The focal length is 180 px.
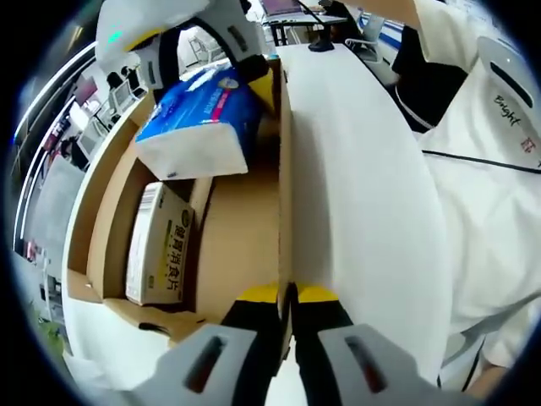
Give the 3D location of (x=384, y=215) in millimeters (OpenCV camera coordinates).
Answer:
(107, 10, 168)

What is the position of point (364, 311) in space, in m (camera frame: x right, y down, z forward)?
(0.075, 0.098, 0.132)

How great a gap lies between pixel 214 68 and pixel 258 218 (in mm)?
170

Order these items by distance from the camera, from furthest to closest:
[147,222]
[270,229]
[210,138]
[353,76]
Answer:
[353,76]
[270,229]
[147,222]
[210,138]

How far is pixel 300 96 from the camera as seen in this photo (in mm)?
279

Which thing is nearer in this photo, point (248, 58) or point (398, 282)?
point (248, 58)

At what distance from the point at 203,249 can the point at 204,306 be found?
6.5 centimetres

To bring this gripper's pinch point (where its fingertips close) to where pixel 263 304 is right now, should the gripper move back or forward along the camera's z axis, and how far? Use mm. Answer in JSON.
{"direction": "back", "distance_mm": 40}

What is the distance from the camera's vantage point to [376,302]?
0.13 meters

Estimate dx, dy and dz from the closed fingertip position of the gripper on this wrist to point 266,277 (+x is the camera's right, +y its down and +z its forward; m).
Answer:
(-0.014, 0.019, 0.038)

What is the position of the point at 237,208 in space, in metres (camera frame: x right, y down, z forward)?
(-0.051, 0.003, 0.198)

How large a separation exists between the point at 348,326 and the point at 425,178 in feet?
0.69

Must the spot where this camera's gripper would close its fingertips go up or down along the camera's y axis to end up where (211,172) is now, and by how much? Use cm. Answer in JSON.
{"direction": "up", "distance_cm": 7.8}

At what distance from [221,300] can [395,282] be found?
0.18 m

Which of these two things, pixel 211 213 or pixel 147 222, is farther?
pixel 211 213

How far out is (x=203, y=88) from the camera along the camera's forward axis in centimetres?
11.1

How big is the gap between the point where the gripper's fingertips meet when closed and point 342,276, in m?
0.07

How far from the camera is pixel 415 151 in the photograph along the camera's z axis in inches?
7.65

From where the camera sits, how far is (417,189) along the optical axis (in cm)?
17.2

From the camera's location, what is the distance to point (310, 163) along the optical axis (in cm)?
21.0

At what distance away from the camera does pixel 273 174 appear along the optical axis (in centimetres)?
21.0

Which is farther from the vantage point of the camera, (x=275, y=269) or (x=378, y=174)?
(x=378, y=174)

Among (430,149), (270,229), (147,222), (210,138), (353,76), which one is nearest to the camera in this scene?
(210,138)

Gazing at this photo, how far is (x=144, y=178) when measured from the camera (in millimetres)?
153

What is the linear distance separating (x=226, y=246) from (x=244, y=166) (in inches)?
3.78

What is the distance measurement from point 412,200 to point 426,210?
0.86 inches

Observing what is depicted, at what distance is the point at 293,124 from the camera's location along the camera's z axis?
0.806 ft
